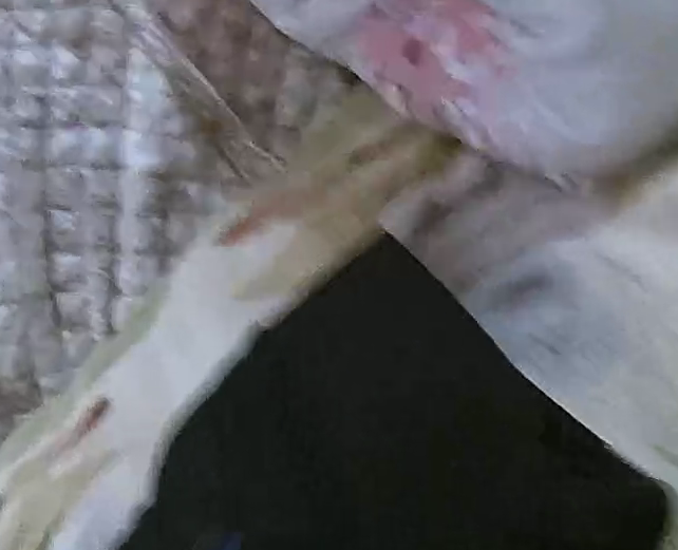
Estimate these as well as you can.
Q1. Estimate how far from the lens pixel x=504, y=77 is.
A1. 248 millimeters

Q2. What is the depth value of pixel x=424, y=185?
A2. 309 millimeters

Q3. Pixel x=583, y=55 closer than 300 millimeters to the lens? Return a boolean.
A3. True

Q4. What is the distance between the camera and pixel x=554, y=262?
A4. 190 millimeters

Q5. For this image, determine the depth of pixel x=340, y=297.
A5. 193 millimeters

Q6. how far pixel x=239, y=399 from pixel x=597, y=232
A6. 120 millimeters

Q7. Is pixel x=239, y=399 less than 500 millimeters out from the lens? Return a boolean.
A7. True

